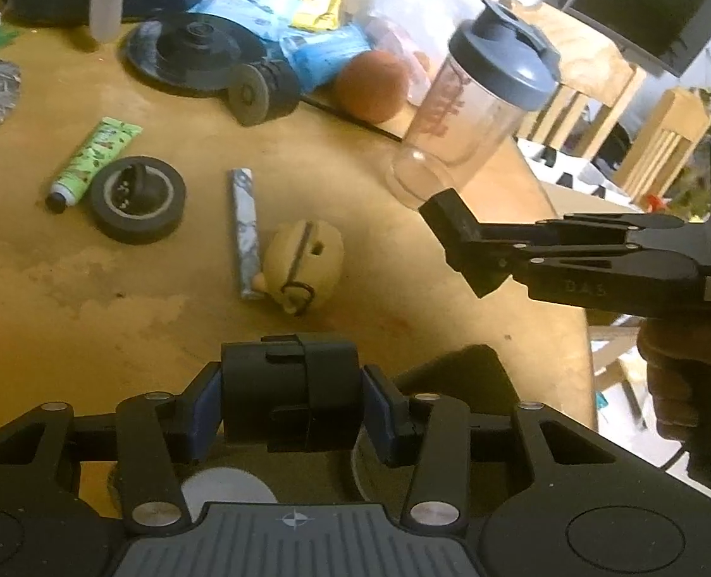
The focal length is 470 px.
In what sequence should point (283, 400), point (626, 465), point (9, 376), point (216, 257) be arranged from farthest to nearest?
point (216, 257), point (9, 376), point (283, 400), point (626, 465)

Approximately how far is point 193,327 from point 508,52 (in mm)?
255

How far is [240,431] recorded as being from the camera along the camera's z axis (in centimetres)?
12.1

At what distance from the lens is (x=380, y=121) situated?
0.406 m

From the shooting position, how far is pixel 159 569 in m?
0.048

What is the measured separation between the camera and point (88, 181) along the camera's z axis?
27.4 cm

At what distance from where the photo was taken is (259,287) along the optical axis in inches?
11.08

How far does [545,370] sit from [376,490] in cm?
18.4

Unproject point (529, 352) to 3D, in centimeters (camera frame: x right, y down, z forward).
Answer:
(13.9, 5.1, 35.4)

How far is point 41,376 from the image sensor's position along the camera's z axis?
0.718ft

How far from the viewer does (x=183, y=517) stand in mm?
59

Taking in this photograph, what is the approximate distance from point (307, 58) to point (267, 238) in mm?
184

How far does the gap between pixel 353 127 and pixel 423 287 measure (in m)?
0.166

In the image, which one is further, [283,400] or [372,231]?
[372,231]

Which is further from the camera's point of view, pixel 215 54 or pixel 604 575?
pixel 215 54

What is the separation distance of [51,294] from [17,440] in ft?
0.693

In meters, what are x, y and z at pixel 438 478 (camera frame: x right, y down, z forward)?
(0.014, 0.031, 0.072)

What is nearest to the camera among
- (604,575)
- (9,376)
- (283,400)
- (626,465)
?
(604,575)

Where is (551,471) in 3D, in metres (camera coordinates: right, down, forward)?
(0.034, 0.031, 0.071)

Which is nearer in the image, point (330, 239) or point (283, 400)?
point (283, 400)

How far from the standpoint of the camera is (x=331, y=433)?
0.409 feet

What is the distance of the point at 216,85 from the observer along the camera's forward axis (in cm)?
36.6

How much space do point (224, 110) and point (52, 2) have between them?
0.740ft
